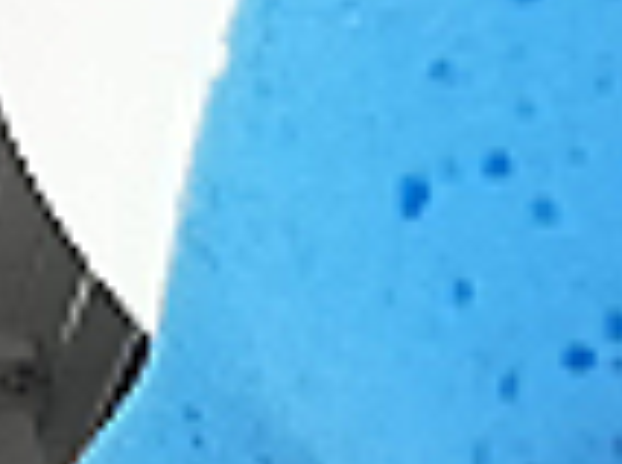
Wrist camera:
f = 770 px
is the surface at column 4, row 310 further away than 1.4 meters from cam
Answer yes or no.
no
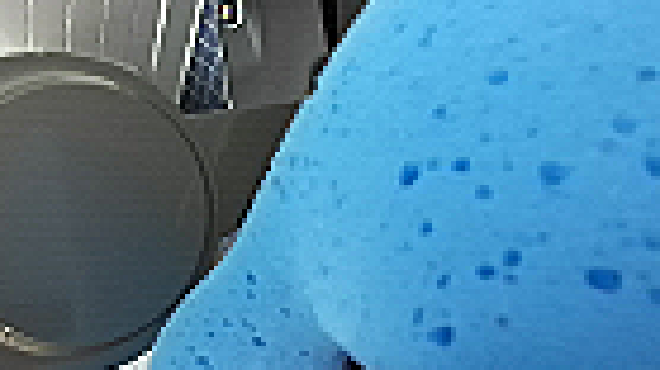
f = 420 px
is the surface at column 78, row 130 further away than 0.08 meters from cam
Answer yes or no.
yes
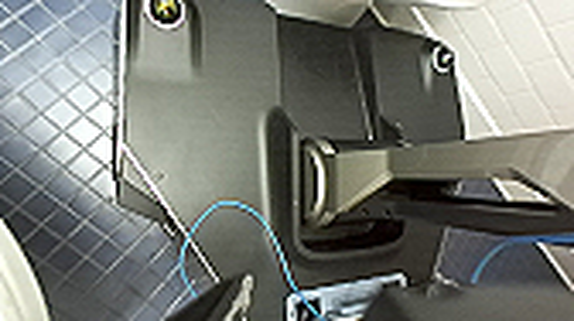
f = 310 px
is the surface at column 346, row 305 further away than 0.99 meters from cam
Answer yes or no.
no
